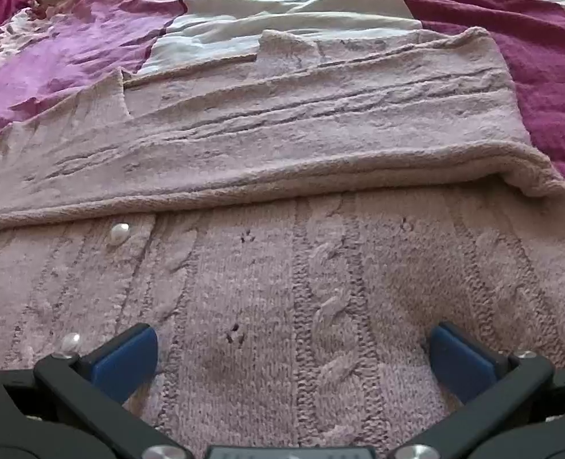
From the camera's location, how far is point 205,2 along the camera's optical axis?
539mm

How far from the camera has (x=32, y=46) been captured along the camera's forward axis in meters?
0.699

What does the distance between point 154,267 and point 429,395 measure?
130mm

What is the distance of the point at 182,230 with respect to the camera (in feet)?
0.679

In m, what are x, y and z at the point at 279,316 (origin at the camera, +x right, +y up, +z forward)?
(-0.001, -0.032, 0.155)

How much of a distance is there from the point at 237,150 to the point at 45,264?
12.7cm

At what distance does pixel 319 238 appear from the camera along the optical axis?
0.180 metres

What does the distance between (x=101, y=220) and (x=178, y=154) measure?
5.9cm

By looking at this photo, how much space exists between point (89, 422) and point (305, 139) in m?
0.194

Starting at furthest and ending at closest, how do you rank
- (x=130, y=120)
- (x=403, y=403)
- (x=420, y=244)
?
1. (x=130, y=120)
2. (x=420, y=244)
3. (x=403, y=403)

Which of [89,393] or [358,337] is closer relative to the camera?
[89,393]

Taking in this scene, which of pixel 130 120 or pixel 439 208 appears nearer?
pixel 439 208

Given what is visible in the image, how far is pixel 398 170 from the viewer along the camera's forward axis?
193 mm

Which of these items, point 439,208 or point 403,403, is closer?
point 403,403

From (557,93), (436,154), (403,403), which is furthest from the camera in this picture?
(557,93)

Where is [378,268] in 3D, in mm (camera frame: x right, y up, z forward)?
(37, -15, 162)

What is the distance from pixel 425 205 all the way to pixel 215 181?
0.104 m

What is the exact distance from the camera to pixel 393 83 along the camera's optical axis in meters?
0.262

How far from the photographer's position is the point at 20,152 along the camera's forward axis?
342mm

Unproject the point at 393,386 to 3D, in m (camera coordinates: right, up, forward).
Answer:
(0.035, -0.051, 0.128)

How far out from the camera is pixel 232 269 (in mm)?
179

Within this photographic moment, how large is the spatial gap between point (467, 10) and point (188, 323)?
36.9 cm

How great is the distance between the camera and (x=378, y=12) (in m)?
0.391
